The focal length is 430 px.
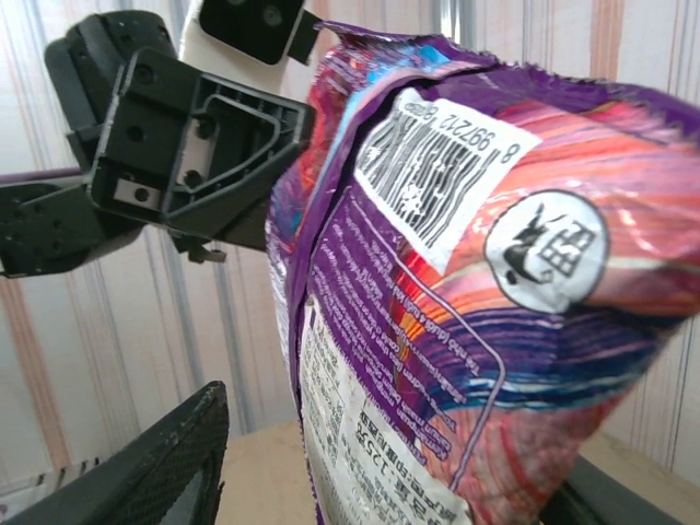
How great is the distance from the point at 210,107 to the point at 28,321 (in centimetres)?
65.3

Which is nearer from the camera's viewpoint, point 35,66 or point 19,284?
point 35,66

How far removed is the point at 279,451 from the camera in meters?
0.70

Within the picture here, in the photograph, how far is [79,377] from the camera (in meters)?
0.69

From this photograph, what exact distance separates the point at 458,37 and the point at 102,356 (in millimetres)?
841

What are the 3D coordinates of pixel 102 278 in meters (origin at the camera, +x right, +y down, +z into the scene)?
(-0.383, 0.029, 0.669)

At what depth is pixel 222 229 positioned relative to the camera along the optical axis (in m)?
0.17

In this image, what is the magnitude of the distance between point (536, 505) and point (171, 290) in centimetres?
72.7

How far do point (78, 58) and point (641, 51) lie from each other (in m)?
0.61

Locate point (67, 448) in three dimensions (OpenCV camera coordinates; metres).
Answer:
(-0.460, 0.310, 0.701)

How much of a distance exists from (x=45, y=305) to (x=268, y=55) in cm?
63.3

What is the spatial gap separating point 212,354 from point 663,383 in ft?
2.27

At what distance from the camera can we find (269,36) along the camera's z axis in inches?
7.79

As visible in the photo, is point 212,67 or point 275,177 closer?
point 275,177

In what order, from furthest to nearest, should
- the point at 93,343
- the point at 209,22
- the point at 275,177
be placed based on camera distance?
1. the point at 93,343
2. the point at 209,22
3. the point at 275,177

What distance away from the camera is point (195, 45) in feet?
0.64

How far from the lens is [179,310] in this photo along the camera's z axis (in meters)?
0.73

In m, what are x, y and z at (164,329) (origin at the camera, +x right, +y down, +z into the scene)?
(-0.308, 0.118, 0.723)

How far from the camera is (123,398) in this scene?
719 mm

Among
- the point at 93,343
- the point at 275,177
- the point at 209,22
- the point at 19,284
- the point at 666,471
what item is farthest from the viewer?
the point at 93,343

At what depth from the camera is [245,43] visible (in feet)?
0.64

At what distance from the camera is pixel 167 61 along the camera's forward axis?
0.559 feet

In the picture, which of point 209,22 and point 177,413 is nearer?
point 177,413
